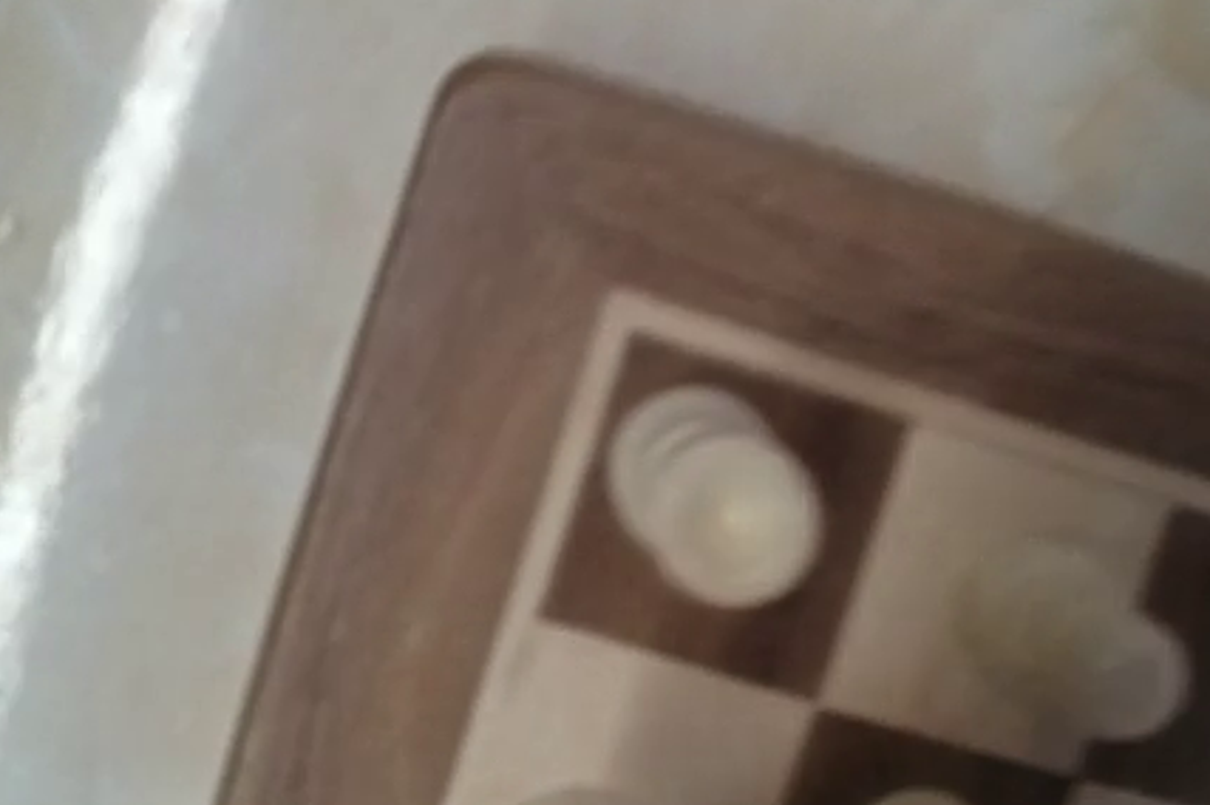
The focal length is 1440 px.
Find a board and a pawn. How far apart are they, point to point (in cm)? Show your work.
Board: pixel (981, 375), depth ≈ 14.3 cm
Pawn: pixel (709, 494), depth ≈ 11.2 cm
Gap in the image plane ≈ 3.2 cm
Depth gap = 14.3 − 11.2 = 3.1 cm
Total distance = √(gap in the image plane² + depth gap²) = √(3.2² + 3.1²) = 4.5 cm
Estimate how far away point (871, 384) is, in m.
0.14
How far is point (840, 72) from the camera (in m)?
0.17
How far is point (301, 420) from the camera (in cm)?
16.7
